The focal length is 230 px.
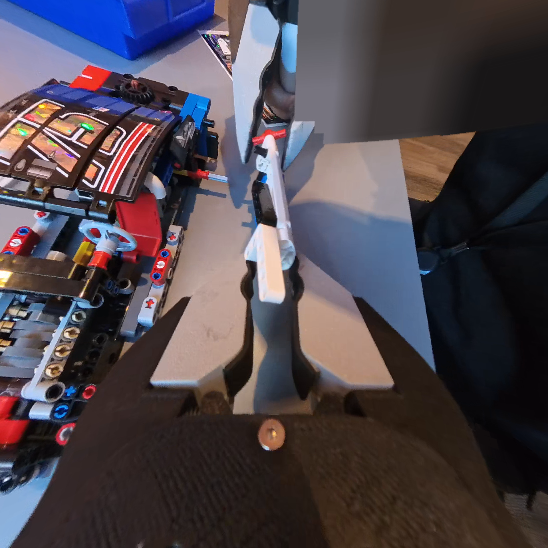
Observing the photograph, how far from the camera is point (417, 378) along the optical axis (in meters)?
0.065

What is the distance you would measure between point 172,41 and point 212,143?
219mm

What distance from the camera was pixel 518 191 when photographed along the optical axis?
19.7 cm

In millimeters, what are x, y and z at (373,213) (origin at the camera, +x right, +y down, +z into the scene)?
(102, -62, 236)

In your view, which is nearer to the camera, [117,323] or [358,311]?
[358,311]

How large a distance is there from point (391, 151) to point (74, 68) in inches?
14.09

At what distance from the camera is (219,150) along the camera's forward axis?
0.229 m

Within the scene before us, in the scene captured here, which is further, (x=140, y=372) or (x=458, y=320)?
(x=458, y=320)

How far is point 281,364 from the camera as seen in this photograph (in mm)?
155

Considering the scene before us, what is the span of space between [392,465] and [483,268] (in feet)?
0.811

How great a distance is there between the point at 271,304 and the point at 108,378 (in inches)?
4.58

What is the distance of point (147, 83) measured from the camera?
0.175 meters

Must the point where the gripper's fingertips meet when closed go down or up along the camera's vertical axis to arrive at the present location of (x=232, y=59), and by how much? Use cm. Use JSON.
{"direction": "up", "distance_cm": 13.3}

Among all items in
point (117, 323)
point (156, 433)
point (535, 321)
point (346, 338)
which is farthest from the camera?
point (535, 321)

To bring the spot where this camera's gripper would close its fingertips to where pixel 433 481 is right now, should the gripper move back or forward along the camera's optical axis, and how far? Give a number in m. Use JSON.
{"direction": "back", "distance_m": 0.109}

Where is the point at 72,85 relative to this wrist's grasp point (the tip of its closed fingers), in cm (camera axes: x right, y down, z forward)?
(-13.7, -11.4, 0.5)

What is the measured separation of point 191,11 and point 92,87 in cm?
22.2

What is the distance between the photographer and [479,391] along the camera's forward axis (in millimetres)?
218

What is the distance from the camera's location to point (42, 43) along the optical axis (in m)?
0.239

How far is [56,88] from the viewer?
0.135 metres

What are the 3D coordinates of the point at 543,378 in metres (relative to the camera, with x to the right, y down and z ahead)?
(0.205, 0.080, 0.174)

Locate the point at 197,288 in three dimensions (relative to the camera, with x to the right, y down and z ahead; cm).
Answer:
(-5.5, 1.0, 16.6)

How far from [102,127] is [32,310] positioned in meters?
0.098

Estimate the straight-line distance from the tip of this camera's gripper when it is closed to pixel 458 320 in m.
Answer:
0.210

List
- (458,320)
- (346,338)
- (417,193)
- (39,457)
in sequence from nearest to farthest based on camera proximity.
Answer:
(346,338) → (39,457) → (458,320) → (417,193)

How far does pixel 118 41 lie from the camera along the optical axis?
242mm
